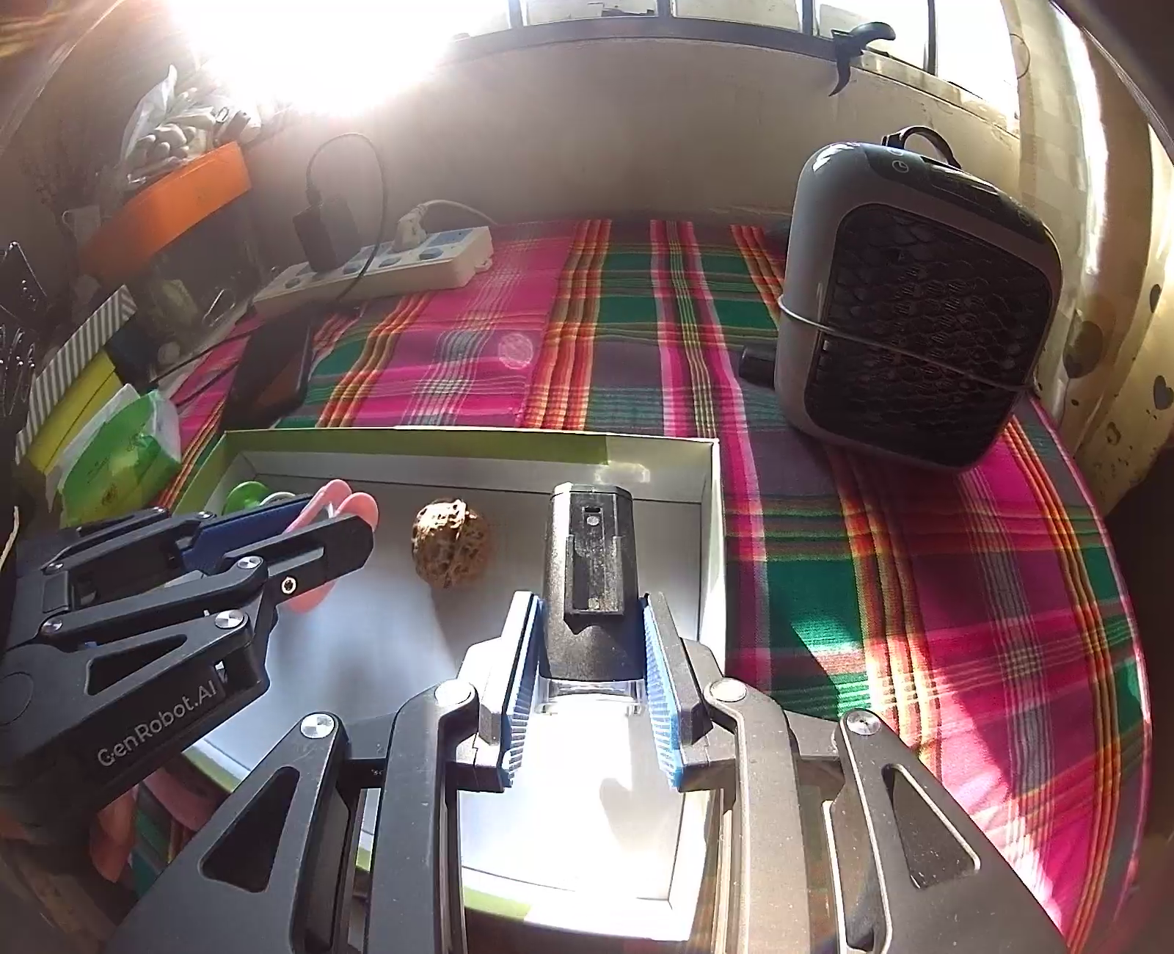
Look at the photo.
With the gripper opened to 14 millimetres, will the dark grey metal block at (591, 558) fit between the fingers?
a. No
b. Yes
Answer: a.
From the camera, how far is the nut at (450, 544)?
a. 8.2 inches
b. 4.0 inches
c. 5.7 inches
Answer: c.
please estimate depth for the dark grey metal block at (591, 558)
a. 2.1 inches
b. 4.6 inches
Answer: b.
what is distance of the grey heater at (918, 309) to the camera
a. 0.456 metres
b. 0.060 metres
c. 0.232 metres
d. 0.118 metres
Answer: d.
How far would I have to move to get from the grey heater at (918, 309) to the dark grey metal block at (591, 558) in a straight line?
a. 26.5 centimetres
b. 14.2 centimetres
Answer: b.
